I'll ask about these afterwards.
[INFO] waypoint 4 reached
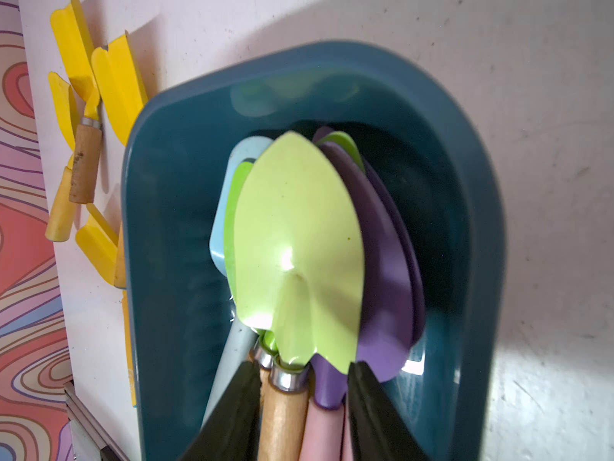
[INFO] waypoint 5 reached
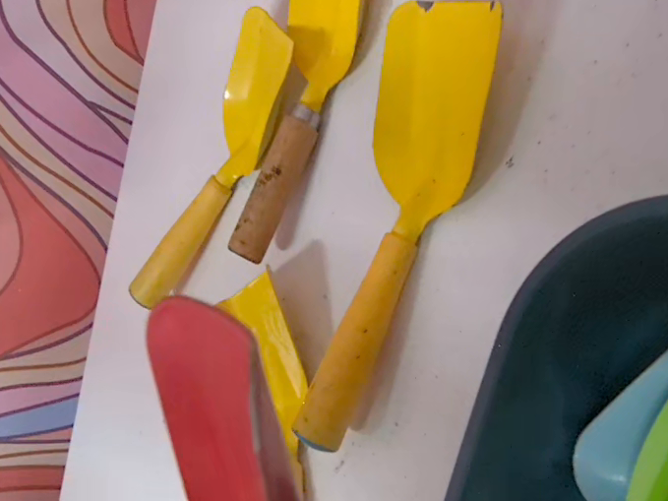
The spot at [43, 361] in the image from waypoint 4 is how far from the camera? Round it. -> The spot at [43, 361] in the image from waypoint 4 appears at a camera distance of 0.51 m.
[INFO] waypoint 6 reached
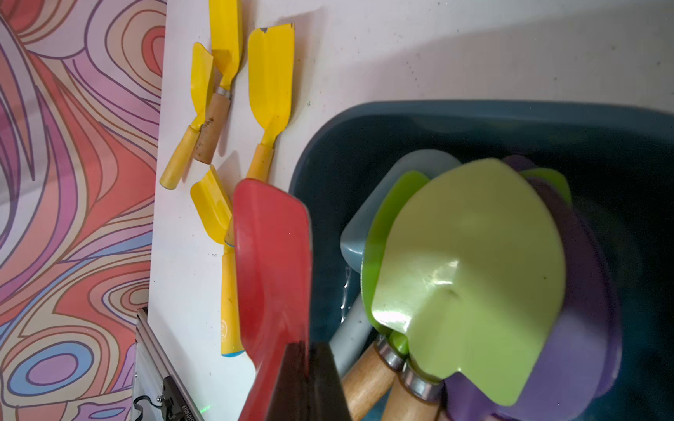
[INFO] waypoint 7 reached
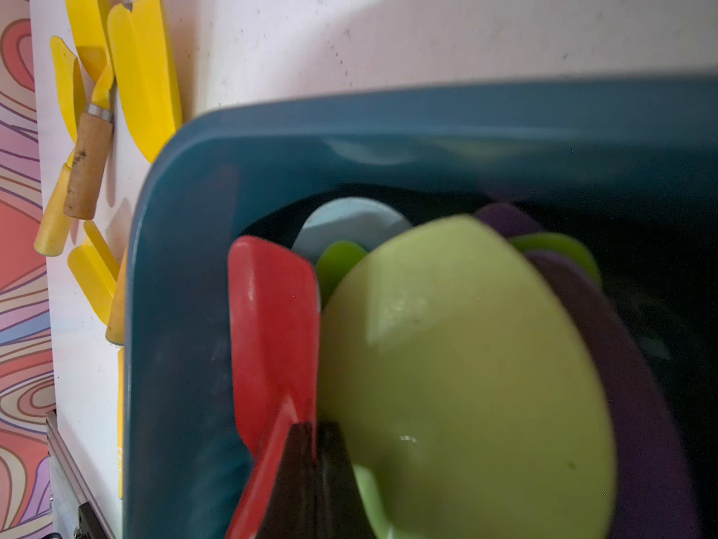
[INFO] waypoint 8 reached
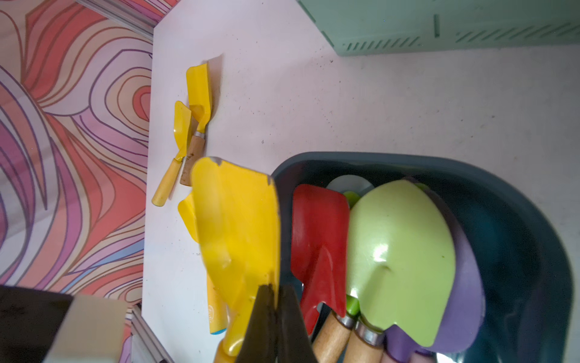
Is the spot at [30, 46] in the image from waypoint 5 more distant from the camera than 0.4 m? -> yes
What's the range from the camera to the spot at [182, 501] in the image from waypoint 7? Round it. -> The estimated depth of the spot at [182, 501] in the image from waypoint 7 from the camera is 0.13 m.
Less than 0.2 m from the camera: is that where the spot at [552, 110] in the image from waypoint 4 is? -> yes
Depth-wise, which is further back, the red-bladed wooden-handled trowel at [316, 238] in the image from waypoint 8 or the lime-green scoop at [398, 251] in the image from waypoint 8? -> Comparing how far the red-bladed wooden-handled trowel at [316, 238] in the image from waypoint 8 and the lime-green scoop at [398, 251] in the image from waypoint 8 are from the camera, the farther is the red-bladed wooden-handled trowel.
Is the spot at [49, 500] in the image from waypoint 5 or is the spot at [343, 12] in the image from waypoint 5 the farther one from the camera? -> When the spot at [49, 500] in the image from waypoint 5 and the spot at [343, 12] in the image from waypoint 5 are compared by camera distance, the farther is the spot at [49, 500] in the image from waypoint 5.
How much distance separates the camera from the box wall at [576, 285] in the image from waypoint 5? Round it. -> By my estimate, the box wall at [576, 285] in the image from waypoint 5 is 0.20 m from the camera.
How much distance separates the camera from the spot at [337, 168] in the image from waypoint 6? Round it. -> Relative to the camera, the spot at [337, 168] in the image from waypoint 6 sits at a depth of 0.16 m.
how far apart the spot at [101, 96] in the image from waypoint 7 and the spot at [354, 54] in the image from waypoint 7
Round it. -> The estimated distance from the spot at [354, 54] in the image from waypoint 7 to the spot at [101, 96] in the image from waypoint 7 is 0.24 m.
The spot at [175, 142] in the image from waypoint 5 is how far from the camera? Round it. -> The scene depth at the spot at [175, 142] in the image from waypoint 5 is 0.55 m.
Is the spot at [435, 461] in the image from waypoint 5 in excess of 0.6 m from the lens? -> no
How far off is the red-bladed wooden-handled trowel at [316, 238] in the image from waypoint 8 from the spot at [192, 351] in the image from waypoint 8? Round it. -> distance from the spot at [192, 351] in the image from waypoint 8 to the red-bladed wooden-handled trowel at [316, 238] in the image from waypoint 8 is roughly 0.37 m
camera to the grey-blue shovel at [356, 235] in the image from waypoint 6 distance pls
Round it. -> Relative to the camera, the grey-blue shovel at [356, 235] in the image from waypoint 6 sits at a depth of 0.17 m.
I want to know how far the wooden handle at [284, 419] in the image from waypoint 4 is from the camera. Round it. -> The wooden handle at [284, 419] in the image from waypoint 4 sits 0.12 m from the camera.
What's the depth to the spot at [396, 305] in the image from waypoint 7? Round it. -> The estimated depth of the spot at [396, 305] in the image from waypoint 7 from the camera is 0.08 m.
